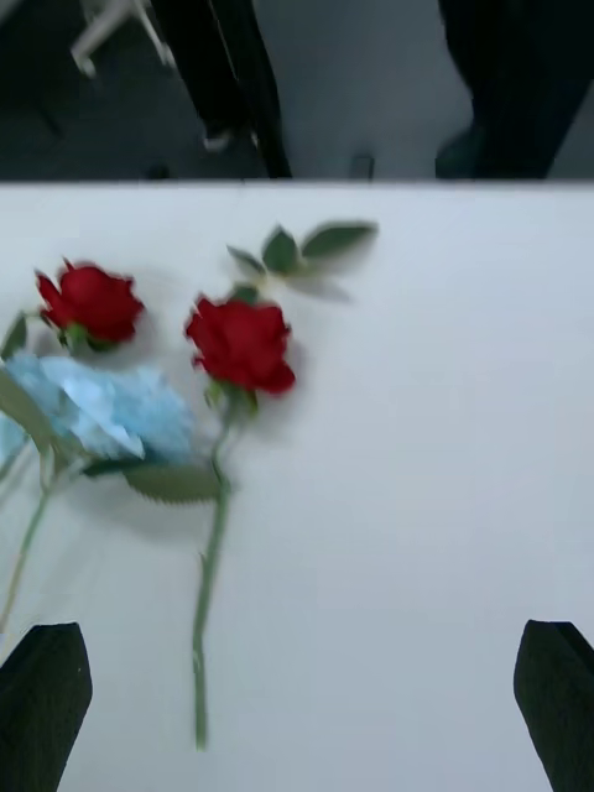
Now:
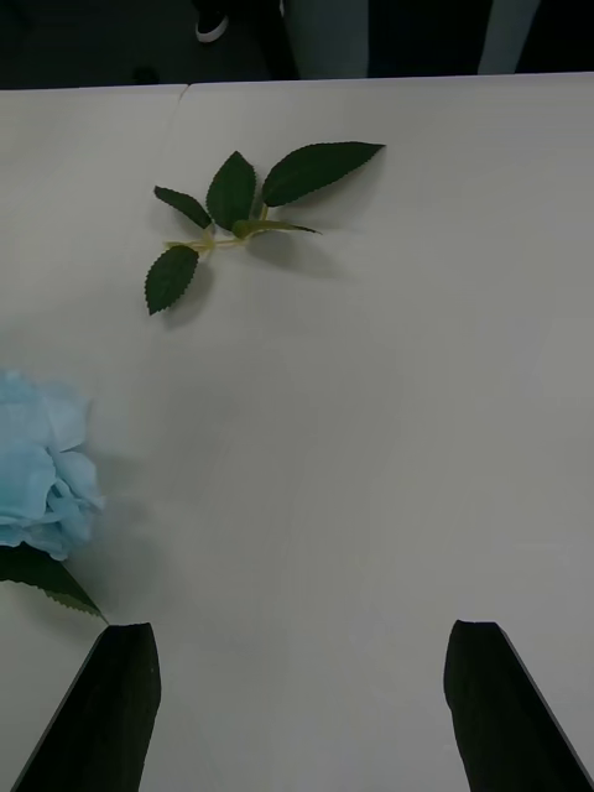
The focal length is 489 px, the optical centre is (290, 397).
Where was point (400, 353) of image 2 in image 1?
[392, 345]
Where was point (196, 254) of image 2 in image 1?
[255, 288]
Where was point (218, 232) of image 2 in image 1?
[268, 274]
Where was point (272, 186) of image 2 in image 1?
[308, 246]
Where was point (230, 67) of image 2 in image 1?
[232, 170]
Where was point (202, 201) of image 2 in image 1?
[256, 255]
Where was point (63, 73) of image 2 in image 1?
[85, 169]
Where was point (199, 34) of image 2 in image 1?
[206, 143]
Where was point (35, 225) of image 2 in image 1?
[132, 270]
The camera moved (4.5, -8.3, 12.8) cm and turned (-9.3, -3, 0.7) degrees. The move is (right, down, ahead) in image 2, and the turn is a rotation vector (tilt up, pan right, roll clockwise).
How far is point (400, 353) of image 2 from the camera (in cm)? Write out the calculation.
Match in image 1: (392, 345)
Lens distortion: small
Without the rotation = (392, 345) rotated by (9.3, 3, -0.7) degrees = (422, 260)
Shift in y = 260 - 353 = -93 px
Pixels from centre = 260 - 397 = -137 px
Depth = (focal length * move down - pixels from centre * move ahead) / shift = (489 * (-8.3) - (-137) * 12.8) / (-93) = (-4058.7 - (-1753.6)) / (-93) = -2305.1 / (-93) = 24.8 cm
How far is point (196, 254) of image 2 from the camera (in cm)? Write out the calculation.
Match in image 1: (255, 288)
Lens distortion: small
Without the rotation = (255, 288) rotated by (9.3, 3, -0.7) degrees = (278, 201)
Shift in x = 278 - 196 = 82 px
Pixels from centre = 278 - 290 = -12 px
Depth = (focal length * move right - pixels from centre * move ahead) / shift = (489 * 4.5 - (-12) * 12.8) / 82 = (2200.5 - (-153.6)) / 82 = 2354.1 / 82 = 28.7 cm
